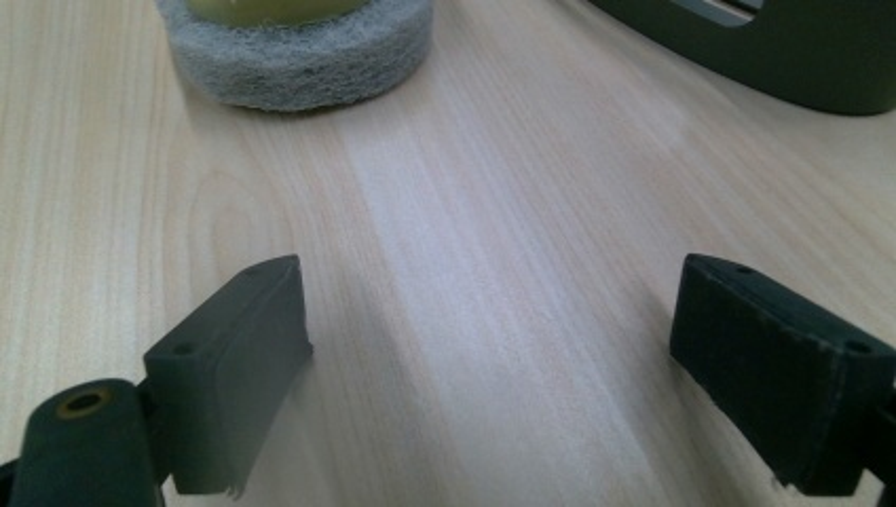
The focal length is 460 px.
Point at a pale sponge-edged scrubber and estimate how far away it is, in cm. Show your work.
Position in the image: (271, 68)
Edge pixels: (174, 55), (423, 55)
Size in the image = 423 - 174 = 249 px
Real size ~ 6.9 cm
Distance from the camera = focal length * real size / size in the image = 460 * 6.9 / 249 = 12.7 cm
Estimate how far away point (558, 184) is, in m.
0.123
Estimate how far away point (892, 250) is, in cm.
11.2
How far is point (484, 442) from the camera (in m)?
0.093
